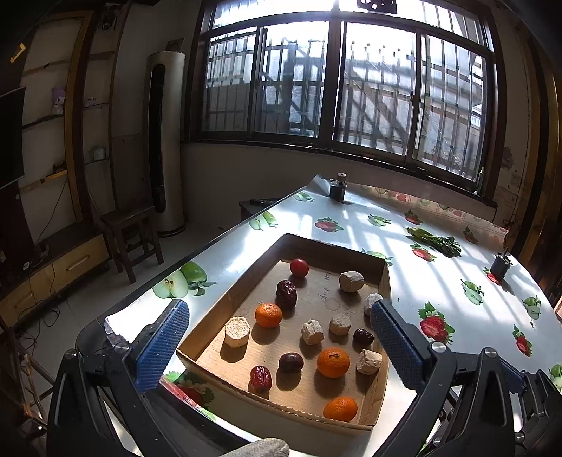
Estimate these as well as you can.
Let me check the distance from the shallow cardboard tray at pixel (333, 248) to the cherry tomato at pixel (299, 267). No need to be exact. Approximately 9 centimetres.
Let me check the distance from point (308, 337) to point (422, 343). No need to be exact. Approximately 19 centimetres.
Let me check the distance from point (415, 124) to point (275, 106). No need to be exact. Approximately 109 centimetres.
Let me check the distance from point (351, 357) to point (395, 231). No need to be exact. Approximately 46 centimetres.
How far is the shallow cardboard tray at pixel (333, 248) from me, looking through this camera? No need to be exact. Approximately 39 centimetres.
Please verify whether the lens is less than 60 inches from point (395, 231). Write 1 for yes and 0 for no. 1
